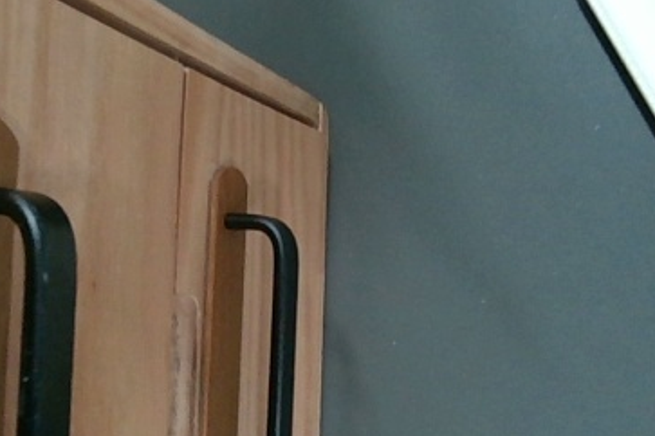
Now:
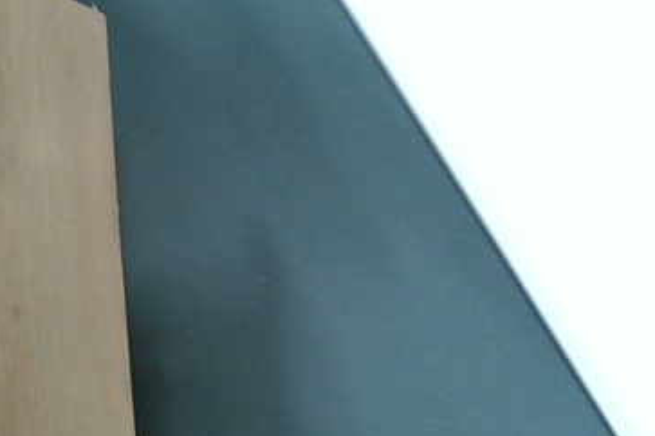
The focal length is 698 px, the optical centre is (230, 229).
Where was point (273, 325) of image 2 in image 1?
[493, 347]
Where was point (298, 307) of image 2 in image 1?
[523, 332]
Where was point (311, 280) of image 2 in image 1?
[540, 307]
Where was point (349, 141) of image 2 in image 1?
[598, 176]
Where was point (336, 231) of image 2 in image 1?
[574, 263]
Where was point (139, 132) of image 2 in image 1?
[368, 144]
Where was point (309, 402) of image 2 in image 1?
[524, 428]
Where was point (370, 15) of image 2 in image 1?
[638, 55]
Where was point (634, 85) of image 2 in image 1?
out of view
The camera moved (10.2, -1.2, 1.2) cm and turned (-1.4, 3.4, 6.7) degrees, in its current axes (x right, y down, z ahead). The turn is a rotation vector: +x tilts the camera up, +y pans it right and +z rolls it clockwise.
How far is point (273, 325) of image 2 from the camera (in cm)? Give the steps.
In image 1: (493, 347)
Lens distortion: small
Without the rotation = (493, 347) rotated by (1.4, -3.4, -6.7) degrees = (457, 299)
Disparity in x = 457 - 273 = 184 px
Pixels from centre = 457 - 230 = 227 px
Depth = (focal length * move right - pixels from centre * move ahead) / disparity = (698 * 10.2 - 227 * 1.2) / 184 = (7119.6 - 272.4) / 184 = 6847.2 / 184 = 37.2 cm
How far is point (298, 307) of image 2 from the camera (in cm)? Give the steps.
In image 1: (523, 332)
Lens distortion: small
Without the rotation = (523, 332) rotated by (1.4, -3.4, -6.7) degrees = (483, 281)
Disparity in x = 483 - 298 = 185 px
Pixels from centre = 483 - 230 = 253 px
Depth = (focal length * move right - pixels from centre * move ahead) / disparity = (698 * 10.2 - 253 * 1.2) / 185 = (7119.6 - 303.6) / 185 = 6816 / 185 = 36.8 cm
